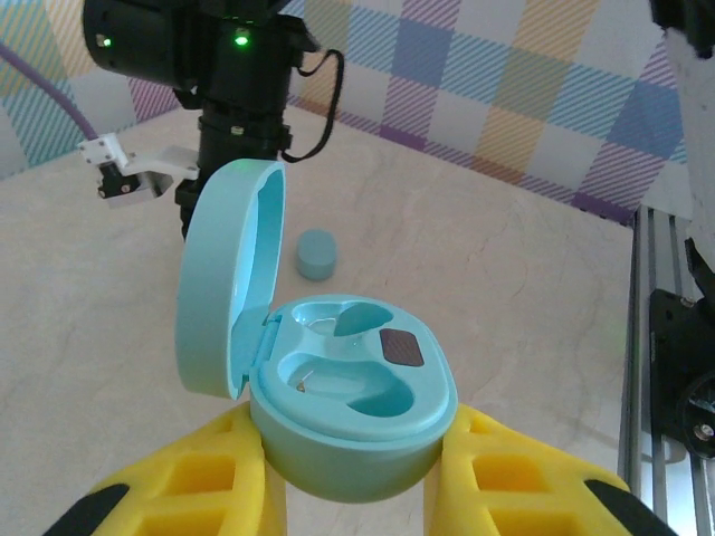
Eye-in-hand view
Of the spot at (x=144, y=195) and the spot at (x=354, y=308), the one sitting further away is the spot at (x=144, y=195).
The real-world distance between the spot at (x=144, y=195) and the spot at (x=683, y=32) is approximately 360 mm.
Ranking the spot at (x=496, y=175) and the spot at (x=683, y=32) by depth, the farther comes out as the spot at (x=496, y=175).
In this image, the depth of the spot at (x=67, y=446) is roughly 306 mm.
